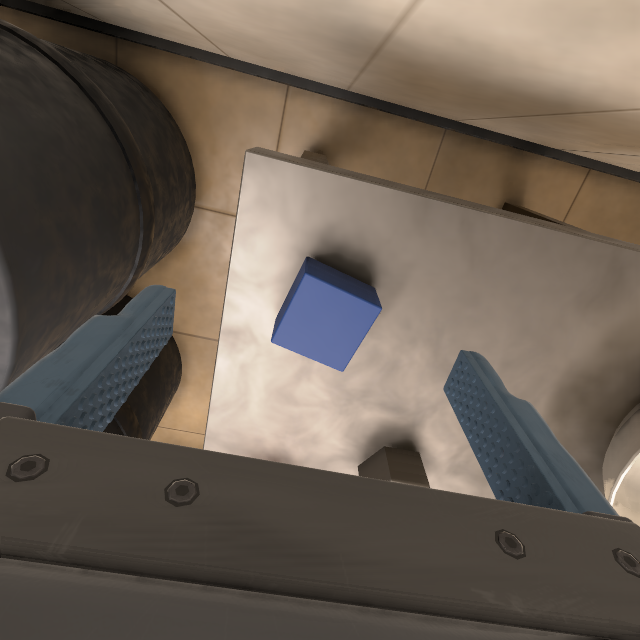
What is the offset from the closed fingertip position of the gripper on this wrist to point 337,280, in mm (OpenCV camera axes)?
(15, -41, 167)

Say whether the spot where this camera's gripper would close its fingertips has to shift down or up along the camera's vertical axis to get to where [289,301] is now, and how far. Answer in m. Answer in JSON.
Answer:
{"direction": "up", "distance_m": 0.024}

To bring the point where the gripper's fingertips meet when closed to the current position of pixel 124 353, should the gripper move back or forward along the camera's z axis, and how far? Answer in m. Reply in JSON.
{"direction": "back", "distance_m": 0.047}

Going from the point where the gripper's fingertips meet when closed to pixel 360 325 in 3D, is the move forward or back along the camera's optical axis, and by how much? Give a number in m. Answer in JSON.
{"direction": "forward", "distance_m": 0.168}

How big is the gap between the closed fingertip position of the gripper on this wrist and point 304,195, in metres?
0.20

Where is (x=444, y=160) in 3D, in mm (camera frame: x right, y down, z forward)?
(337, -431, 1050)

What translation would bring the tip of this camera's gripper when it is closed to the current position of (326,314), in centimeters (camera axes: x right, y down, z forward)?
(0.6, -1.3, 16.3)

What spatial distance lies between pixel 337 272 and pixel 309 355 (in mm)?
76

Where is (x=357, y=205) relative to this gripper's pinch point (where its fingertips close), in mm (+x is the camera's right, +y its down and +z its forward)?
(32, -103, 169)

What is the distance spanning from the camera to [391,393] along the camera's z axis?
407 mm

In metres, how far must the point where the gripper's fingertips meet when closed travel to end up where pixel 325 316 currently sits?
0.17

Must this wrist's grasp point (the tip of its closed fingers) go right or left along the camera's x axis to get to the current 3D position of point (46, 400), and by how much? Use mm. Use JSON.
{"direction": "left", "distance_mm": 56}

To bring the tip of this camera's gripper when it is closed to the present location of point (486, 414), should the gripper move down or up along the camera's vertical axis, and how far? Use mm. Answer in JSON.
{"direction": "down", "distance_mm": 22}

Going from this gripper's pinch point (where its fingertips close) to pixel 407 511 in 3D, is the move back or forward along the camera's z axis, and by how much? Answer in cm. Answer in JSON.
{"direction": "back", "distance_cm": 9.1}

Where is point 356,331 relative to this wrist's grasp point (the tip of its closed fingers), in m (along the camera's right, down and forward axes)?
(0.031, 0.001, 0.170)

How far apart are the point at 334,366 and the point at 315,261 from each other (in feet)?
0.30

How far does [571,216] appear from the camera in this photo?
1118 mm

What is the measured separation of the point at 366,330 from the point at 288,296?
0.243 ft

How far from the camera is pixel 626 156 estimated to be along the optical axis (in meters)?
0.79

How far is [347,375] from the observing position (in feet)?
1.30
